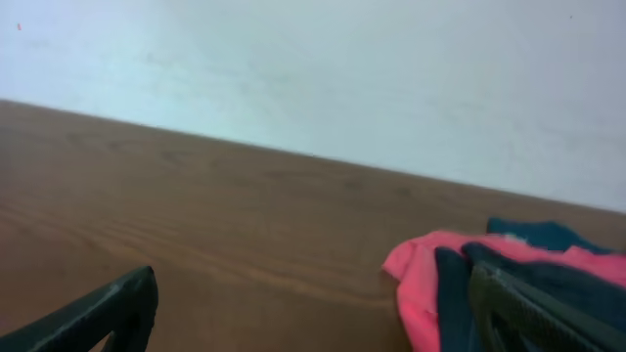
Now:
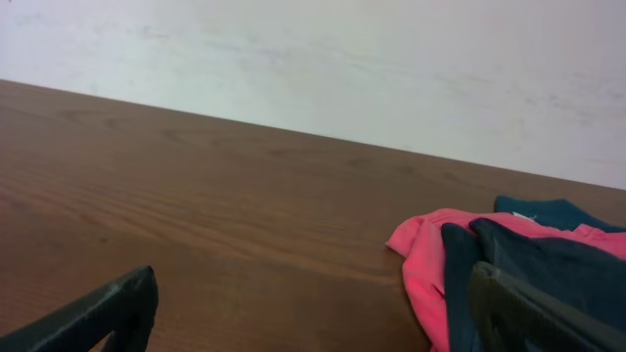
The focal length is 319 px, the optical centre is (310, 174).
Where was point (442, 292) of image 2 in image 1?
[435, 317]
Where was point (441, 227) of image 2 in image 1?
[434, 250]
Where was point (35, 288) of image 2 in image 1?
[40, 315]
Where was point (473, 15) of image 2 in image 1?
[463, 44]
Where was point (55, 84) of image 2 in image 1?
[59, 106]
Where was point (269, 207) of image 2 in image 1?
[267, 231]
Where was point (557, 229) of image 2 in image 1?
[547, 251]
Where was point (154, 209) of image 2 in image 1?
[155, 233]
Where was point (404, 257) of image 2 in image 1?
[398, 281]
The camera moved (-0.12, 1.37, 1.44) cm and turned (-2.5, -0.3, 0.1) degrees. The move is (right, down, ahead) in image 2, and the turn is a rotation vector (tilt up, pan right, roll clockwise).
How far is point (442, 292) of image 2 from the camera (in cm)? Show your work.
Match in image 1: (435, 317)
Lens distortion: small
Corrected for the turn = (435, 317) rotated by (2.5, 0.3, -0.1) degrees = (435, 301)
Disparity in y = 301 − 292 = 9 px, too small to triangulate
Depth by eye ≈ 27.5 cm
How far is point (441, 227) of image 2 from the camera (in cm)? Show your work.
Match in image 1: (434, 250)
Lens distortion: small
Corrected for the turn = (434, 250) rotated by (2.5, 0.3, -0.1) degrees = (435, 235)
Disparity in y = 235 − 227 = 8 px, too small to triangulate
Depth by eye ≈ 36.5 cm
